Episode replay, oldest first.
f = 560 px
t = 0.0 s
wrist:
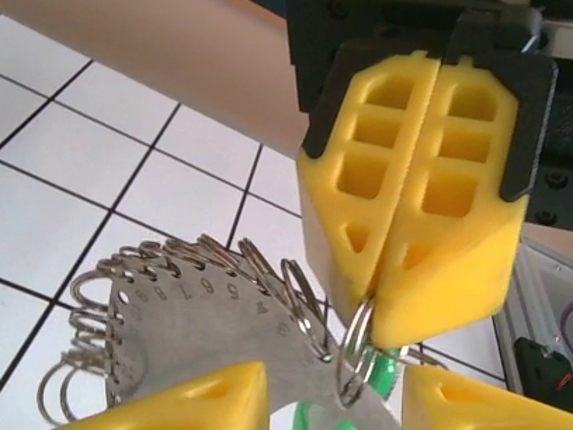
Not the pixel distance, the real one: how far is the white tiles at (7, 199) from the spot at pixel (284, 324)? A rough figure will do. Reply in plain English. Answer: Roughly 37 centimetres.
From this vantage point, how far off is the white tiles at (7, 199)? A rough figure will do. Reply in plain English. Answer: I'd say 43 centimetres.
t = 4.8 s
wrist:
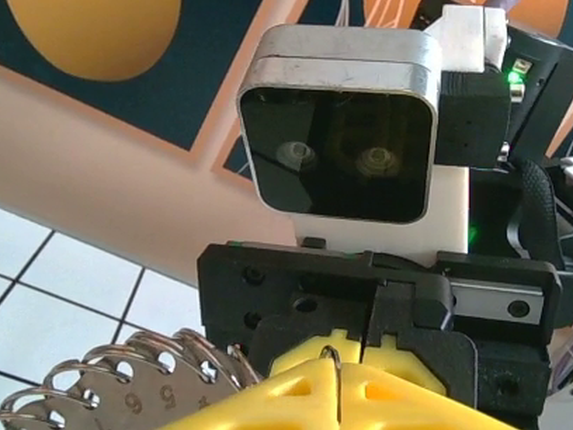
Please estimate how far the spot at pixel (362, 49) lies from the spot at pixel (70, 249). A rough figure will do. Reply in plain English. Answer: Best guess: 54 centimetres.
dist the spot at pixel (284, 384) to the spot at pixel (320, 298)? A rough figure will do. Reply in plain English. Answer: The distance is about 7 centimetres.
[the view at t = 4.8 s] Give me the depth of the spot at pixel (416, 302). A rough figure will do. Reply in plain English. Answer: Maybe 14 centimetres.
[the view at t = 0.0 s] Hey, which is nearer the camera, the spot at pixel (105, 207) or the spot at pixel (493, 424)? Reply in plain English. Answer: Should be the spot at pixel (493, 424).
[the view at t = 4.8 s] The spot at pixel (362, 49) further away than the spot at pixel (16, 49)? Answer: nope
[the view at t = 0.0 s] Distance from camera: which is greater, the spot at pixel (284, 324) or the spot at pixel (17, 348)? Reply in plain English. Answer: The farther one is the spot at pixel (17, 348).
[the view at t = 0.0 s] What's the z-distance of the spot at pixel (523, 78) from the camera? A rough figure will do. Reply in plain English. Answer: Close to 12 centimetres.
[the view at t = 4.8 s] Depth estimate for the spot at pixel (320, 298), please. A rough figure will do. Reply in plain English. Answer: 15 centimetres or so.
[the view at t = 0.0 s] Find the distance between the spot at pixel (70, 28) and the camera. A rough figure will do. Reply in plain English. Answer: Roughly 66 centimetres.
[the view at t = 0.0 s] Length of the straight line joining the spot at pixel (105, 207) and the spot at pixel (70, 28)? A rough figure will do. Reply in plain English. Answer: 31 centimetres or so.
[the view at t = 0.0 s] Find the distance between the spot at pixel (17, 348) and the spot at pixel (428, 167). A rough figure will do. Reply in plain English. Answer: Just about 32 centimetres.
